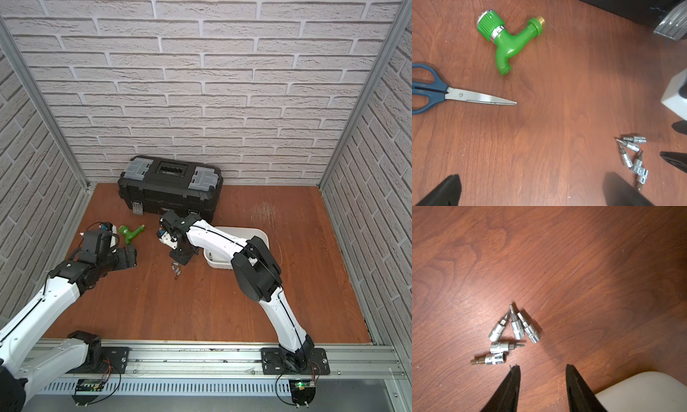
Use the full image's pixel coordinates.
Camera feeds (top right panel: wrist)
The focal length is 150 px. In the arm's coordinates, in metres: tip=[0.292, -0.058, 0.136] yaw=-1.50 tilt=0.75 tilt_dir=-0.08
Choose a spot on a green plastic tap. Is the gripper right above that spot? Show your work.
Green plastic tap: pixel (507, 38)
Where the gripper would land: (521, 156)
Gap right in the picture: about -0.024 m
Gap up in the picture: about 0.154 m
Picture right, in the arm's axes = (cos(yaw), sin(yaw)) = (cos(-1.50), sin(-1.50)) = (0.071, -0.997)
Picture up, in the arm's axes = (-sin(yaw), cos(yaw)) = (0.997, 0.071)
Move = gap right * picture right + gap up * picture up = -0.024 * (0.071, -0.997) + 0.154 * (0.997, 0.071) = (0.152, 0.035) m
Goal = tip + move = (0.292, -0.058) + (0.152, 0.035) = (0.444, -0.023) m
Length of the move = sqrt(0.152^2 + 0.035^2) = 0.156 m
Lined up (within 0.02 m)? 0.156 >= 0.02, so no
